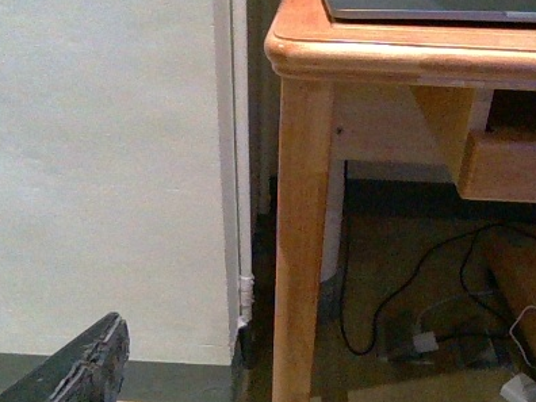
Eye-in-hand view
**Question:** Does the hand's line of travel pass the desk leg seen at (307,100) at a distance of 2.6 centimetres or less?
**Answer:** No.

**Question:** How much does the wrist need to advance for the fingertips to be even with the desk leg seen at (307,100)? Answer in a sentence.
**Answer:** Projected onto the approach axis, the distance from the fingertips to the desk leg seen at (307,100) comes to 11.1 inches.

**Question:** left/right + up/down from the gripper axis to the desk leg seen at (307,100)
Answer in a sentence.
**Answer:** To center the desk leg seen at (307,100) on the tool axis, the gripper moves 0.1 inches right and 1.6 inches down.

